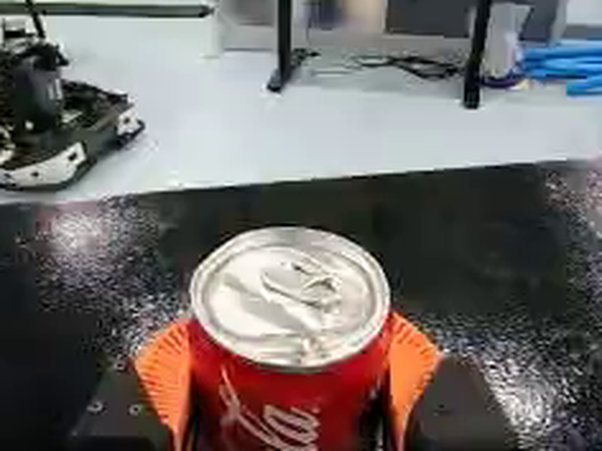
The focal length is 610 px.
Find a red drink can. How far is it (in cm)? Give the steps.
Pixel: (292, 301)
Opposite edges: (197, 402), (368, 402)
Apparent size = 368 − 197 = 171 px
True size ≈ 4.5 cm
Distance = focal length × true size ÷ apparent size = 610 × 4.5 ÷ 171 = 16.1 cm
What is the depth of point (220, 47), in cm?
333.4
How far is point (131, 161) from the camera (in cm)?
221.6
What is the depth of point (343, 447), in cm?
16.3
